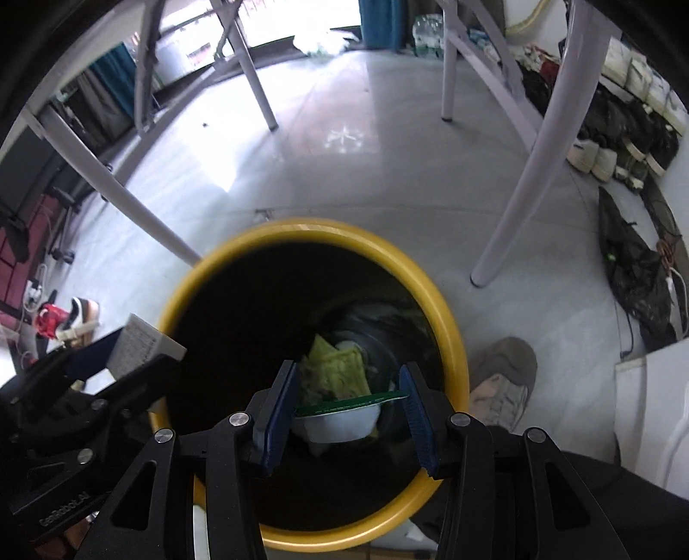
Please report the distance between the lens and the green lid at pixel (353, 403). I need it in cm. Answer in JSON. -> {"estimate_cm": 10.1}
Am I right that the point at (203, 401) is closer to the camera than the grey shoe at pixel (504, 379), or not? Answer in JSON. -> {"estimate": true}
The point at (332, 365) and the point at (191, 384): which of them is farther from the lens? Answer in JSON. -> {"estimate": "point at (332, 365)"}
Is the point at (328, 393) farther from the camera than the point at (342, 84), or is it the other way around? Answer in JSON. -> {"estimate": "point at (342, 84)"}
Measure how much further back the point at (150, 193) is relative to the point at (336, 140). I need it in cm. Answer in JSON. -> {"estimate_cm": 8.8}
